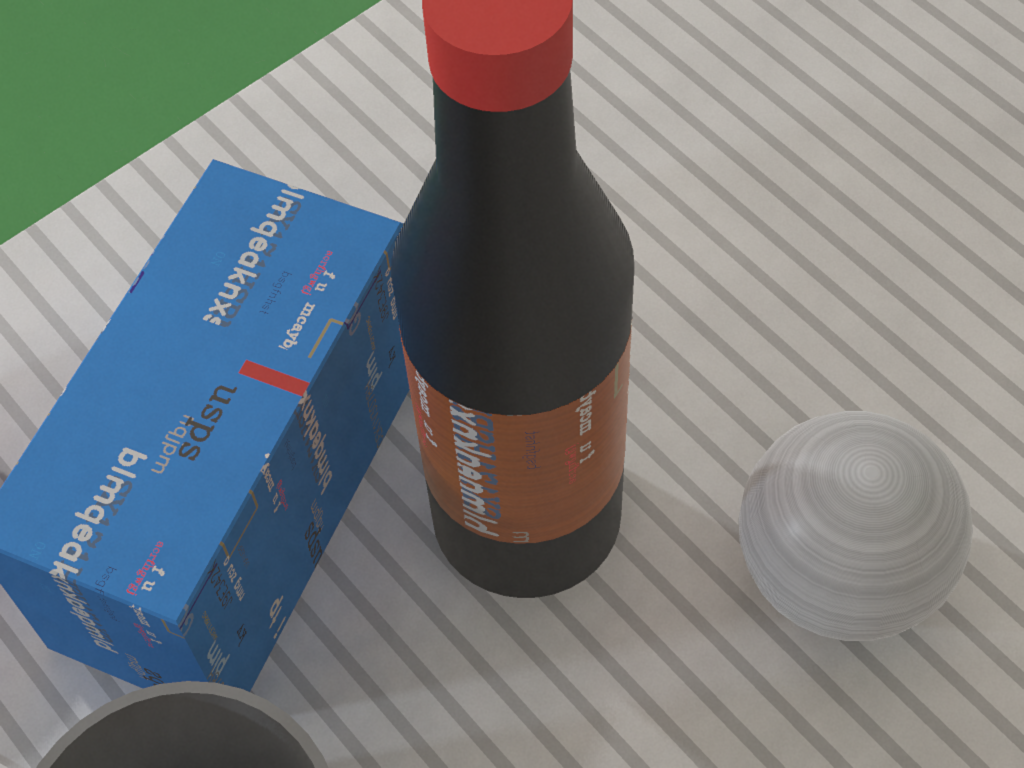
Operator: More than 20 cm between the camera and the bottle seen at [514, 307]?
A) No
B) Yes
Robot: B) Yes
Operator: More than 60 cm between the camera and the ball seen at [855, 526]?
A) Yes
B) No
Robot: B) No
Operator: More than 30 cm between the camera and the box seen at [209, 437]?
A) Yes
B) No
Robot: A) Yes
Operator: More than 81 cm between the camera and the spot at pixel [594, 300]?
A) Yes
B) No
Robot: B) No
Operator: More than 100 cm between the camera and the spot at pixel [789, 422]?
A) No
B) Yes
Robot: A) No
Operator: More than 72 cm between the camera and the spot at pixel [263, 740]?
A) No
B) Yes
Robot: A) No
Operator: Does the gap between the lens and the spot at pixel [77, 346] exceed 40 cm?
A) No
B) Yes
Robot: B) Yes
